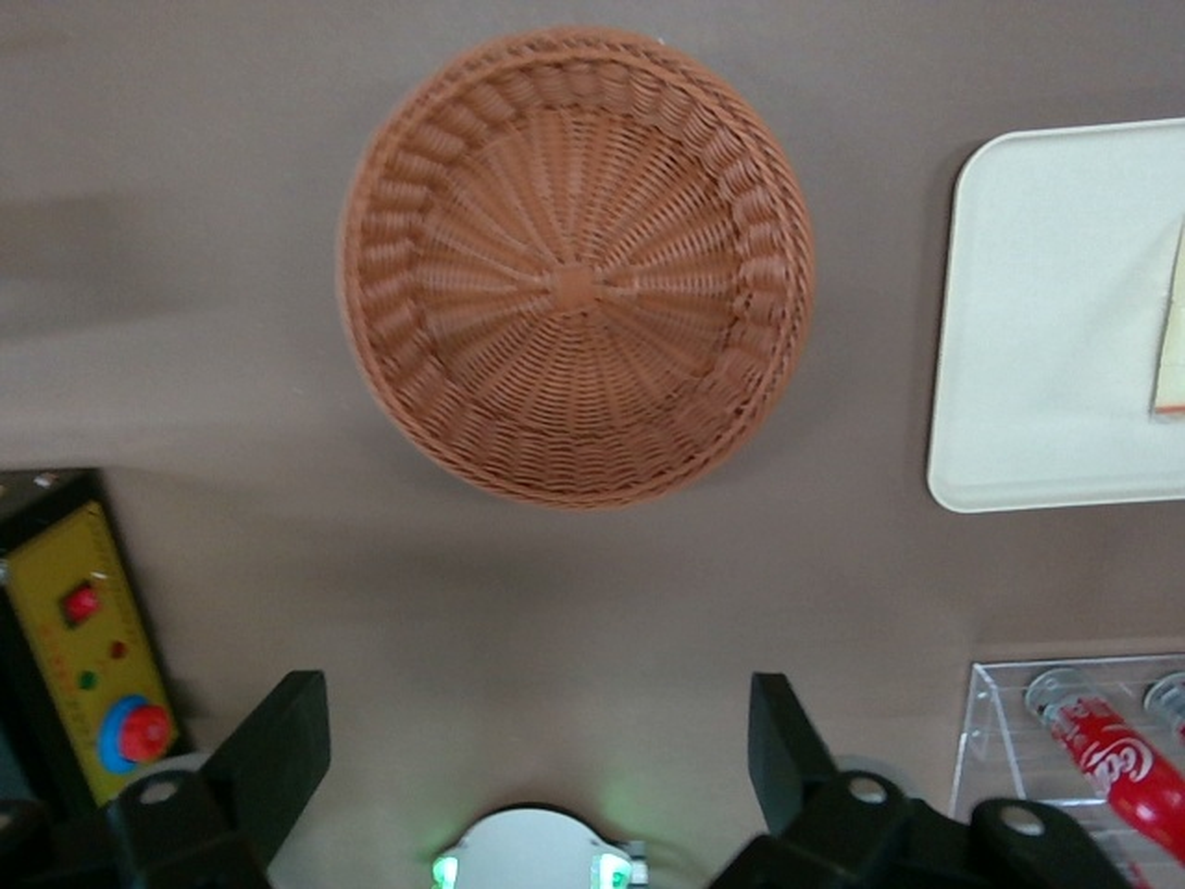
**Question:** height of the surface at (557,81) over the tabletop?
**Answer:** It's 3.5 cm up.

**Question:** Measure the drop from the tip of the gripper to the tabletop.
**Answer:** The drop is 37.0 cm.

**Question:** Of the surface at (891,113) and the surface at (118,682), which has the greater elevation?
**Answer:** The surface at (118,682) is higher.

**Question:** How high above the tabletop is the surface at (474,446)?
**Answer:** Its height is 3.9 cm.

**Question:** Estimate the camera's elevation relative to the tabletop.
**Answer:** It's 50.2 cm up.

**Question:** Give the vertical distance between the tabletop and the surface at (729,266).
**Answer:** It's 1.6 cm up.

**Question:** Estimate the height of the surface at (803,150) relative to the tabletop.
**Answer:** Its height is 0.0 cm.

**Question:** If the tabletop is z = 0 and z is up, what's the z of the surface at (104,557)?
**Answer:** It's 2.9 cm up.

